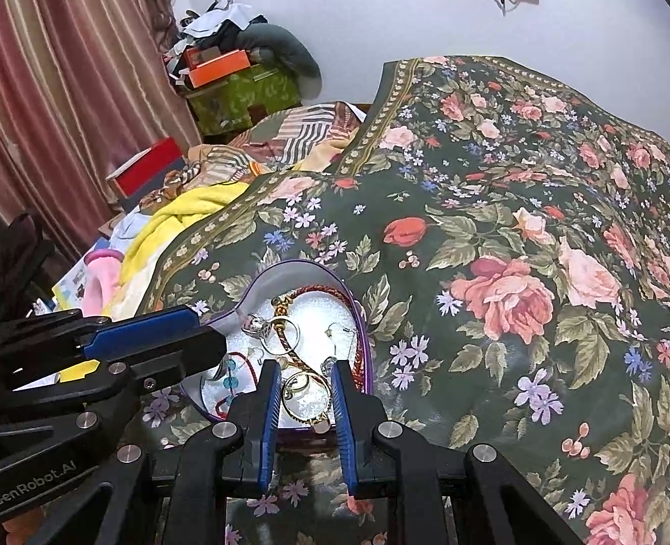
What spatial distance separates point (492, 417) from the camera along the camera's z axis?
4.85 inches

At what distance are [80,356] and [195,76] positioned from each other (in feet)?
4.841

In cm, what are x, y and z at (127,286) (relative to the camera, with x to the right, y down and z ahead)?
(-23.3, 1.2, 29.6)

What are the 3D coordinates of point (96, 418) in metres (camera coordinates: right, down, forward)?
(-0.065, 0.040, 0.060)

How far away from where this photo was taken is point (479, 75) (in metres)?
0.478

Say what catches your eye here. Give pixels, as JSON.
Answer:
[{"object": "gold ring", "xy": [304, 389]}]

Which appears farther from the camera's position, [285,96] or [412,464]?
[285,96]

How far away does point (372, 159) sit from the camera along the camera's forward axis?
429 millimetres

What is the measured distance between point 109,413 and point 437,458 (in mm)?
95

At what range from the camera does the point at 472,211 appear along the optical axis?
0.199 metres

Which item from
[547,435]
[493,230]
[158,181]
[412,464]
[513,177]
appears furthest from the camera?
[158,181]

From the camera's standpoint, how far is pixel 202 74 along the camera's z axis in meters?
1.121

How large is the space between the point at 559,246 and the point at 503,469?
0.582ft

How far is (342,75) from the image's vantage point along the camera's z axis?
1.372 meters

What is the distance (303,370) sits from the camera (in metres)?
0.144

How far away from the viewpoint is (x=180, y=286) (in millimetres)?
220

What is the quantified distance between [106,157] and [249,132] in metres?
0.920

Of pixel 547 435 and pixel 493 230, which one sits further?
pixel 493 230
